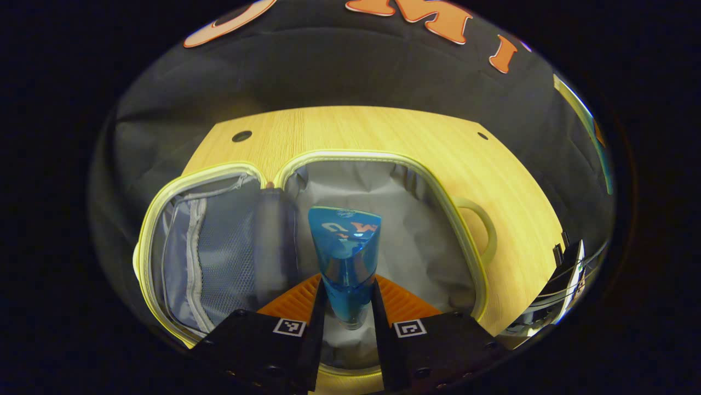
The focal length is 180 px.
Find the distance between the point at (317,196) and the camera.
28.1 cm.
Find the distance between the point at (445,225) and the camera.
21.3 cm.
Find the distance between the point at (342,165) and the camera.
26.8 cm.
Find the distance between the point at (470,88) and the camera.
44.6 cm.
Find the distance between the point at (486,240) and the camera.
25.5 cm.
Find the distance between the point at (435,120) and the camera.
56.9 cm.
What's the depth of the point at (430,91) in this frame?
48.5 cm.
Let me check the distance from the point at (317,196) to the point at (486,240).
32.8 cm.
